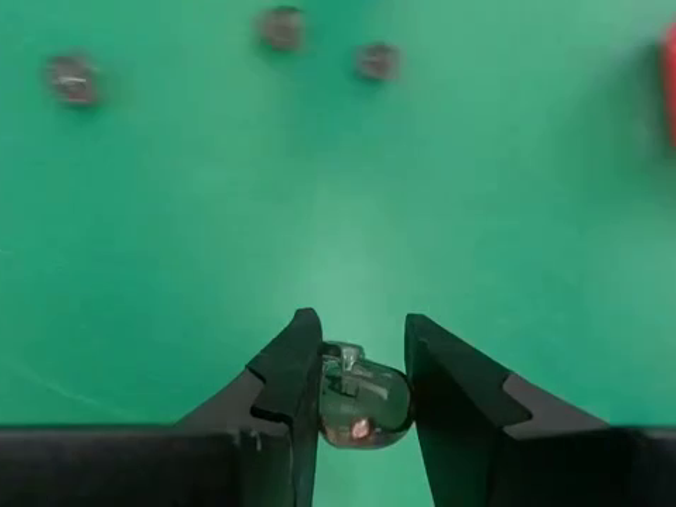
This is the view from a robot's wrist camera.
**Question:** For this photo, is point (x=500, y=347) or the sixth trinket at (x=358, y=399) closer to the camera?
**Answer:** sixth trinket at (x=358, y=399)

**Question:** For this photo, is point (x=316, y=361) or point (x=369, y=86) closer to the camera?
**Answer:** point (x=316, y=361)

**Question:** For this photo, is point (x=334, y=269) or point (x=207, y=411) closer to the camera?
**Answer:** point (x=207, y=411)

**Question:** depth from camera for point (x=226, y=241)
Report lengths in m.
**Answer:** 0.217

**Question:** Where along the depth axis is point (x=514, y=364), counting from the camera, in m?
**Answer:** 0.242

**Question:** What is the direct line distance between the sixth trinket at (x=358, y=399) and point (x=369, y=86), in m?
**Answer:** 0.204

